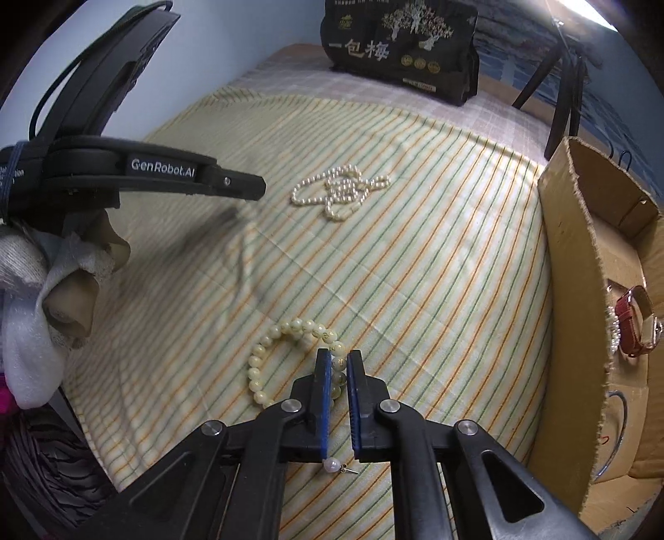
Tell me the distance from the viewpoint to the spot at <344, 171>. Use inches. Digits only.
7.5
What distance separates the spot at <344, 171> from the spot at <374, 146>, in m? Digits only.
0.044
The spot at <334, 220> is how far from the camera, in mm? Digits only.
173
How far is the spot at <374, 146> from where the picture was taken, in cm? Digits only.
20.1
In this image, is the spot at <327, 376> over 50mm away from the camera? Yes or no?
Yes.
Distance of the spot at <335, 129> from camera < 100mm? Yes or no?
No.
